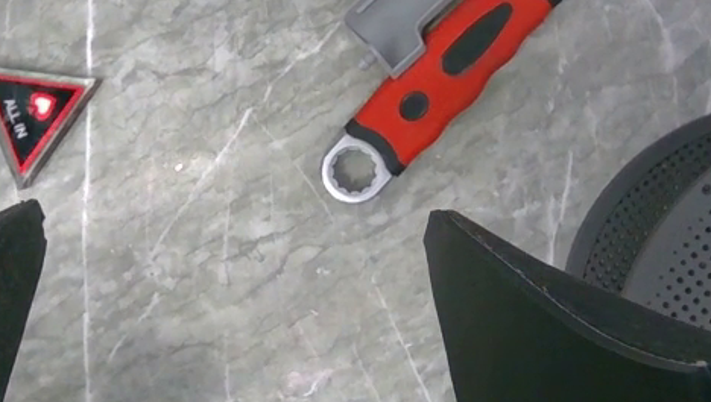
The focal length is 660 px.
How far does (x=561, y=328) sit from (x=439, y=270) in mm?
55

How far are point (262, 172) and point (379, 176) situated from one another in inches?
2.27

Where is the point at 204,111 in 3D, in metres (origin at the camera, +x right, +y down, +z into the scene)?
(-0.075, -0.044, 0.318)

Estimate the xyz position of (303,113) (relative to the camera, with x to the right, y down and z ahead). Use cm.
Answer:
(-2.6, -4.3, 31.8)

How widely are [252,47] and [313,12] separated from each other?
0.111 feet

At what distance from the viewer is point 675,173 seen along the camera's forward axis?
31.2 centimetres

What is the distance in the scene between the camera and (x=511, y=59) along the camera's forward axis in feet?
1.029

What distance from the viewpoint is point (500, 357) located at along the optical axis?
0.365 feet

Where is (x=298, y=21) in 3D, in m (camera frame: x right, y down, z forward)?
(-0.028, -0.087, 0.312)

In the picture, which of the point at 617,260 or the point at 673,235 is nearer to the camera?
the point at 673,235

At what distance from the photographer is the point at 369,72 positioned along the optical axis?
0.315 metres

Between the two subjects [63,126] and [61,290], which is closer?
[63,126]

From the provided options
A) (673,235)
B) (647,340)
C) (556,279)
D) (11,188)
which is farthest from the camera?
(11,188)

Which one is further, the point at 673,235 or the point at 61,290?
the point at 61,290

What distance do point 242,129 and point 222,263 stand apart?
0.223 ft

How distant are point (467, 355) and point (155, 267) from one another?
23.7cm

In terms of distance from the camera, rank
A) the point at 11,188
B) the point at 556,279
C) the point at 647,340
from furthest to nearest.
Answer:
the point at 11,188 > the point at 556,279 > the point at 647,340

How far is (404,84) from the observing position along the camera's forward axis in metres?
0.300

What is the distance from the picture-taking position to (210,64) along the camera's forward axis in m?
0.315

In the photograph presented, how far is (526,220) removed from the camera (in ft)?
1.064

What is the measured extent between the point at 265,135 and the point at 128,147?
0.071m

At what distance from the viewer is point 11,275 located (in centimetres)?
12.3

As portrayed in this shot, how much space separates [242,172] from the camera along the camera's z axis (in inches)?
12.70
